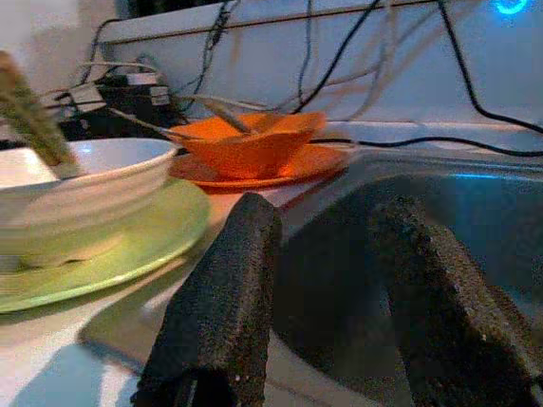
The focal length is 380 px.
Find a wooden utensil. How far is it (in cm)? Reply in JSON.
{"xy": [28, 116], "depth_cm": 16.9}
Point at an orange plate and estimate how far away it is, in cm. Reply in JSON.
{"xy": [289, 168], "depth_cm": 45.3}
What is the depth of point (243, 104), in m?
0.649
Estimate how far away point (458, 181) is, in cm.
40.1
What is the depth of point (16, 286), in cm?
21.9
